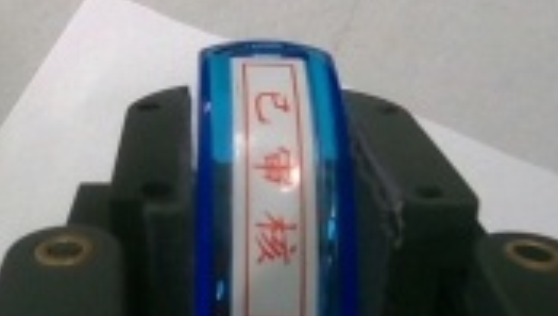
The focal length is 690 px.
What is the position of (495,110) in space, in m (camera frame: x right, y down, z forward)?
(0.049, -0.010, 0.164)

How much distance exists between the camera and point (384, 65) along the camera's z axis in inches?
6.49

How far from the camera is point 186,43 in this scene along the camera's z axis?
16.0cm

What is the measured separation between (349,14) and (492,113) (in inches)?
1.59

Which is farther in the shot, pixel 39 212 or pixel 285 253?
pixel 39 212

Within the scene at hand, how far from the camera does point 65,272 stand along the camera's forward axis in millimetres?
71

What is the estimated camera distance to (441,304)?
8.4cm

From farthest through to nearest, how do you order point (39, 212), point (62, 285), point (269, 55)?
point (39, 212) > point (269, 55) > point (62, 285)

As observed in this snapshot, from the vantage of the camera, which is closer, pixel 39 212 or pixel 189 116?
pixel 189 116

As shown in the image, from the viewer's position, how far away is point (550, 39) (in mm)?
175

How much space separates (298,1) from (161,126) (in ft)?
0.28

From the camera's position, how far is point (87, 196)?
3.46 inches

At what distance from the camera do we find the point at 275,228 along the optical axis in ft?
0.27

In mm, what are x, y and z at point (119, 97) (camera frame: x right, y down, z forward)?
(-35, -13, 151)

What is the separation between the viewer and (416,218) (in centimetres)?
8.0

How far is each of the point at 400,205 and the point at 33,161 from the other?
0.292 feet

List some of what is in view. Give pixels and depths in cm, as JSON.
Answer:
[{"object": "blue stamp", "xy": [275, 183], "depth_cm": 8.1}]
